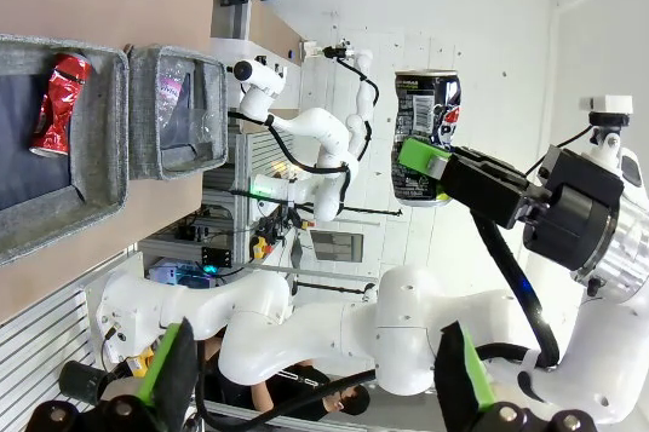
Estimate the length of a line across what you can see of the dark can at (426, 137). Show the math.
Physical span ≈ 4.7 cm
Edge pixels: (393, 136), (450, 139)
Apparent span = √((450 − 393)² + (139 − 136)²) = 57 px
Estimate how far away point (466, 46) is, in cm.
321.5
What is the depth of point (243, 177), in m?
1.94
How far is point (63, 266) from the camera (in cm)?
56.6
